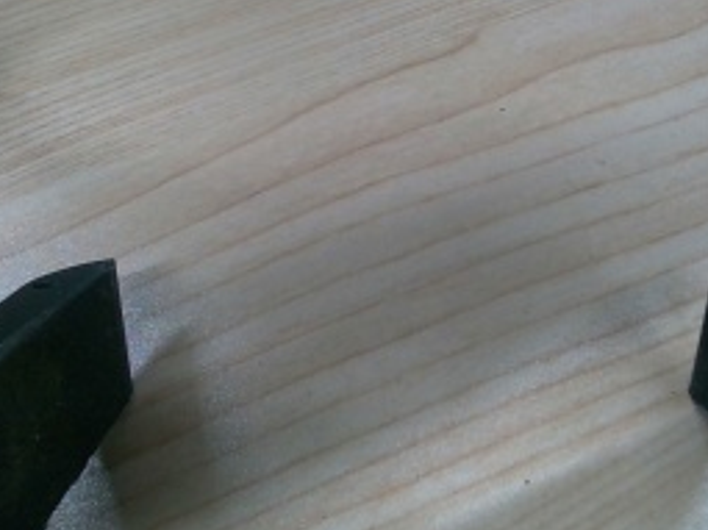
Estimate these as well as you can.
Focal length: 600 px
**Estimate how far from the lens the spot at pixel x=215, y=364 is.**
0.12 metres

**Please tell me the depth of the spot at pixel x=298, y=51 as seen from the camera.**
0.15 metres

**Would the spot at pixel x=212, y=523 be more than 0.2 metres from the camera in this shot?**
no

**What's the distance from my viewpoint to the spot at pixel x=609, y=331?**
0.13 metres

